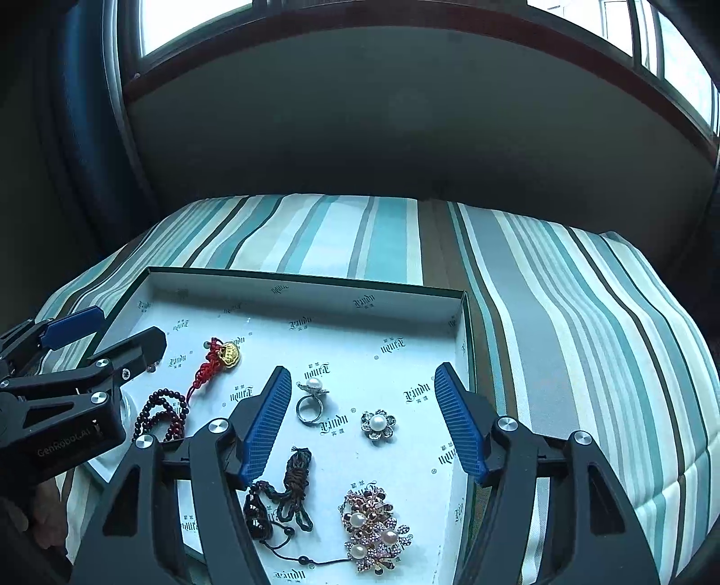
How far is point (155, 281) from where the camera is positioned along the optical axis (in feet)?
0.81

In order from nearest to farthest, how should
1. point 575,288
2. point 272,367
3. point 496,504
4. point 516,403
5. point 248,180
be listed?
point 496,504 < point 516,403 < point 272,367 < point 575,288 < point 248,180

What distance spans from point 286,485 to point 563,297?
0.31 metres

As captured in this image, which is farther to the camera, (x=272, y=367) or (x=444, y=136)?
(x=444, y=136)

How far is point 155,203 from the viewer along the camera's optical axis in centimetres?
68.4

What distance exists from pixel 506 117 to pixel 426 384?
59.7 cm

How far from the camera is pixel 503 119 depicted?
0.45 metres

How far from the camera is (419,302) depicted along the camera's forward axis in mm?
205

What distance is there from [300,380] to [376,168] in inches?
21.84

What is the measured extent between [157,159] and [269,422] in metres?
0.92

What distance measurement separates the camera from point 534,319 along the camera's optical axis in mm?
219

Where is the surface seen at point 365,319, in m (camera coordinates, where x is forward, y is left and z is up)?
(0.221, -0.001, -0.014)

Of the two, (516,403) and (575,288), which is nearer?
(516,403)

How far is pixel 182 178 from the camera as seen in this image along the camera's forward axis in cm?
64.2

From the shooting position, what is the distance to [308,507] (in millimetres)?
126

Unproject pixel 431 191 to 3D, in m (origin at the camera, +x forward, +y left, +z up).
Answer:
(0.615, -0.163, 0.265)

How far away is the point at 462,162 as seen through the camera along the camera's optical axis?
0.55m

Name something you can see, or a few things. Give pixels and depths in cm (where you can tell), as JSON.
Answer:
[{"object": "pearl flower brooch", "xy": [378, 425], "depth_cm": 15.7}, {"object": "striped cloth", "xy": [563, 315], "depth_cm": 21.8}, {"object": "large pearl brooch", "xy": [374, 527], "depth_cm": 10.7}, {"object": "dark braided cord", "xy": [288, 495]}, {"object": "pearl ring", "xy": [311, 401]}]
